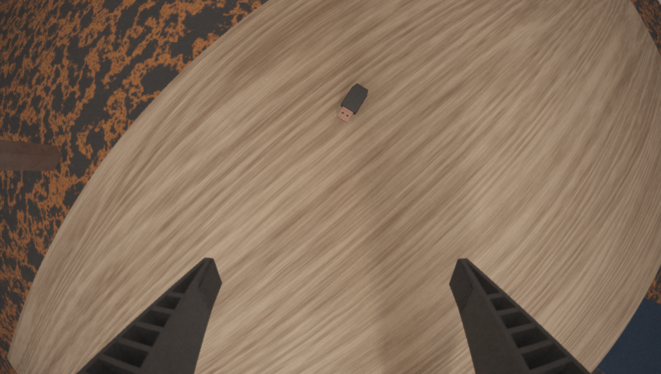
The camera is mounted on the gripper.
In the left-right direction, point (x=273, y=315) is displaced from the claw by 7 centimeters left.
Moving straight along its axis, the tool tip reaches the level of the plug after 20 centimeters.
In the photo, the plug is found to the right of the gripper.
